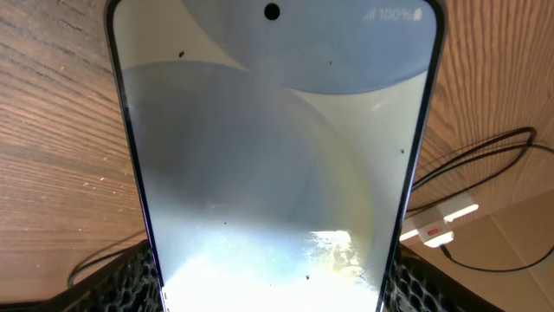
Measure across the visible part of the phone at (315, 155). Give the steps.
Real size ~ 7.4 cm
Edge pixels: (131, 155), (417, 155)
Size in the image = 417 - 131 = 286 px
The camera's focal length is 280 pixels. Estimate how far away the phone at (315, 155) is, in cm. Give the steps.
Distance from the camera = focal length * real size / size in the image = 280 * 7.4 / 286 = 7.2 cm
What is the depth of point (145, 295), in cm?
8.3
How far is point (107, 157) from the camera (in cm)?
16.3
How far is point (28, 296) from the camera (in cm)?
31.9
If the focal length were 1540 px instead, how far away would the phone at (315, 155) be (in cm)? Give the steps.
Distance from the camera = focal length * real size / size in the image = 1540 * 7.4 / 286 = 39.8 cm
